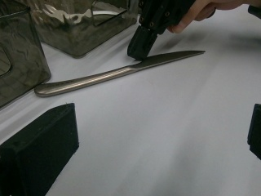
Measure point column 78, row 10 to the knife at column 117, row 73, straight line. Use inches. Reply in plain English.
The real-world distance between point column 78, row 10 and the knife at column 117, row 73 is approximately 3.2 inches.
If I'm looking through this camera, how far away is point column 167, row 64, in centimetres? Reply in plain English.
Point column 167, row 64 has a depth from the camera of 24.2 centimetres.
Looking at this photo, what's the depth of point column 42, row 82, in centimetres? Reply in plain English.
Point column 42, row 82 is at a depth of 20.8 centimetres.
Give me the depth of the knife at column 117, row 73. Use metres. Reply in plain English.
The knife at column 117, row 73 sits 0.218 metres from the camera.
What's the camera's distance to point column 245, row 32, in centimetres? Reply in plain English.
Looking through the camera, point column 245, row 32 is about 32.1 centimetres away.
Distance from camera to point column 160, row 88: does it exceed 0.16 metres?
Yes
